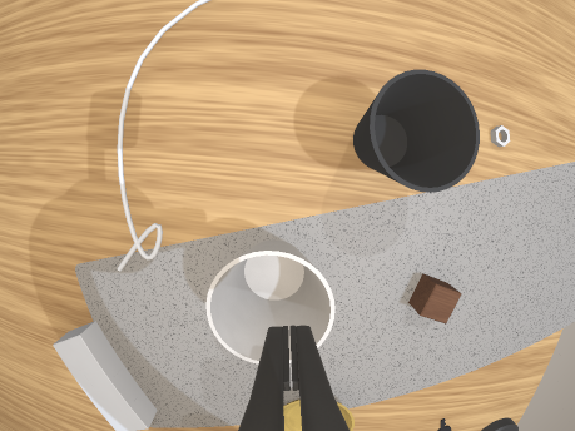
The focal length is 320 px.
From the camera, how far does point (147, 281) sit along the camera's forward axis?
29.5 centimetres

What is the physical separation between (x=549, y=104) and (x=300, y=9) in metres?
0.304

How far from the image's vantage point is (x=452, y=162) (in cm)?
19.7

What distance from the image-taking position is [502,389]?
12.79 inches

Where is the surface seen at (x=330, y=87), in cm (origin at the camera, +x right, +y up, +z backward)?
(3.8, 11.6, -26.8)

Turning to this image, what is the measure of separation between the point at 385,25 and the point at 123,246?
0.338 metres

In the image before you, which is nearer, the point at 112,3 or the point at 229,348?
the point at 229,348

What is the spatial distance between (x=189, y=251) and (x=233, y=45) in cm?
19.8

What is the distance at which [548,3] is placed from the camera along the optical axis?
0.245m

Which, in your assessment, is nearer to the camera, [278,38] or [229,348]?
[229,348]

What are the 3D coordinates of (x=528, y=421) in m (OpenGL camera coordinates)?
(1.633, -1.396, -1.378)

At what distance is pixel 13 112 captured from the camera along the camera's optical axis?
26.5 cm

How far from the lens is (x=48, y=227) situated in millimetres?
286

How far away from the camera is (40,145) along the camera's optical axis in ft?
0.893

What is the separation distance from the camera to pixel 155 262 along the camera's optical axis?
0.957ft

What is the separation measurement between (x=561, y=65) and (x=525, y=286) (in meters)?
0.283
